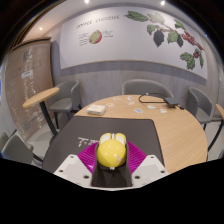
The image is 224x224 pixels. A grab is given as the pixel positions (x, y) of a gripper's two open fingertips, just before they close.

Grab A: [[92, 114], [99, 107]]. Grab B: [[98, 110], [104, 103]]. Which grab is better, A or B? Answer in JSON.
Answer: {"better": "A", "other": "finger_hits_object"}

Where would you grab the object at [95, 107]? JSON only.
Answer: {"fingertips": [[84, 112], [104, 114]]}

